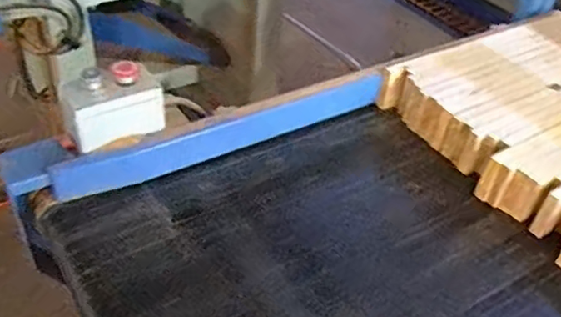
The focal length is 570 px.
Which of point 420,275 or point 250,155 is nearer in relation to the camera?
point 420,275

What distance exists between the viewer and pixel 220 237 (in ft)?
2.54

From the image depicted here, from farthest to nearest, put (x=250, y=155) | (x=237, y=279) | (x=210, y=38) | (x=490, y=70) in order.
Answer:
(x=210, y=38)
(x=490, y=70)
(x=250, y=155)
(x=237, y=279)

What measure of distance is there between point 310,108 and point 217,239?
0.30 meters

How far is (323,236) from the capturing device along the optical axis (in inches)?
31.16

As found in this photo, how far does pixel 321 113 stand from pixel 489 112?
0.27m

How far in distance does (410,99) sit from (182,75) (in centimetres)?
120.8

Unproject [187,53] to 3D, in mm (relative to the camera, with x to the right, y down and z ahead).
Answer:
(-319, -359, 1974)

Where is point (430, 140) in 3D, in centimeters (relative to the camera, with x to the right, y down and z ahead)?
(25.3, -3.0, 96.6)

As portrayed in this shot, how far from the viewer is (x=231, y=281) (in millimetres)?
722

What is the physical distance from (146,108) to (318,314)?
0.37 meters

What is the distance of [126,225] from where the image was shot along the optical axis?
790 mm

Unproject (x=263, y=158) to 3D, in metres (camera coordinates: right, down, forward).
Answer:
(-0.026, 0.001, 0.888)

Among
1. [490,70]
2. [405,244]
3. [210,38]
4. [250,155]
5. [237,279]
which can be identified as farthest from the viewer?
[210,38]

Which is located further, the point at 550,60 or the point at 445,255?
the point at 550,60

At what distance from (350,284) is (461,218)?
0.725 feet

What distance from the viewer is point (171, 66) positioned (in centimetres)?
197.1

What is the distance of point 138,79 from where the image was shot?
793 mm

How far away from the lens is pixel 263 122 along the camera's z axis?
915 millimetres

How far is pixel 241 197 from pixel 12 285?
1247 millimetres

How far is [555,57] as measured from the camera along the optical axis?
1068mm

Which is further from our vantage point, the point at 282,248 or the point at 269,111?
the point at 269,111

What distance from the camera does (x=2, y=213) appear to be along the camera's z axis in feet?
6.19
